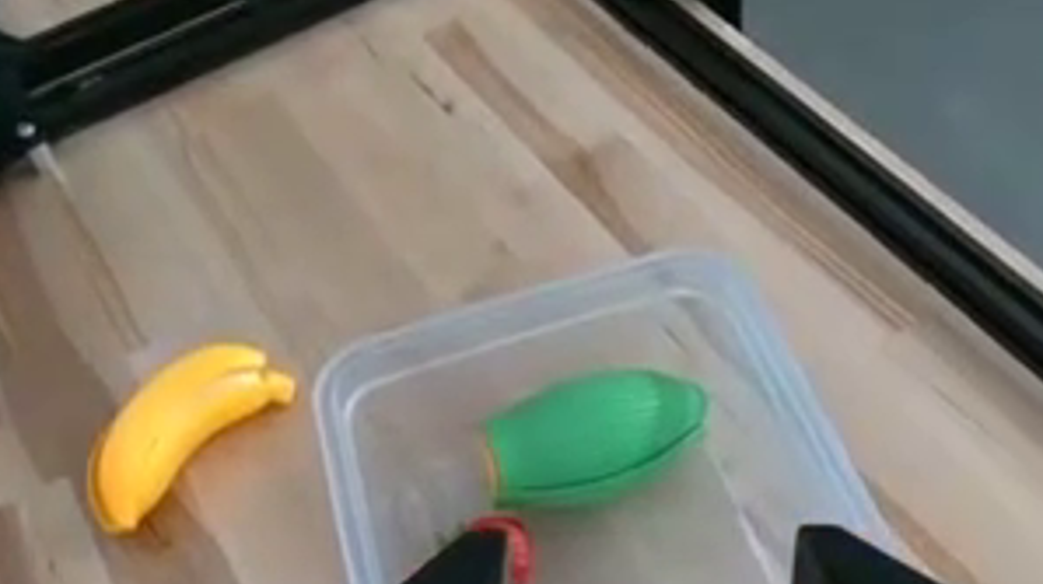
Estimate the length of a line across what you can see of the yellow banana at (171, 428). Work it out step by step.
Real size ≈ 9.1 cm
Opposite edges: (89, 496), (262, 354)
Size in pixels = √((262 − 89)² + (496 − 354)²) = 224 px
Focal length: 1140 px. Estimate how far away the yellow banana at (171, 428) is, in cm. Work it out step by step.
Depth = focal length × real size / size in pixels = 1140 × 9.1 / 224 = 46.3 cm
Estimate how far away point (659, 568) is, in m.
0.43
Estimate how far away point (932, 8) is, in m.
1.98
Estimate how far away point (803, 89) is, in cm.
58.1
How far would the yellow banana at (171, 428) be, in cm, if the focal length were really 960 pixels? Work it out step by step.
Depth = focal length × real size / size in pixels = 960 × 9.1 / 224 = 39.0 cm
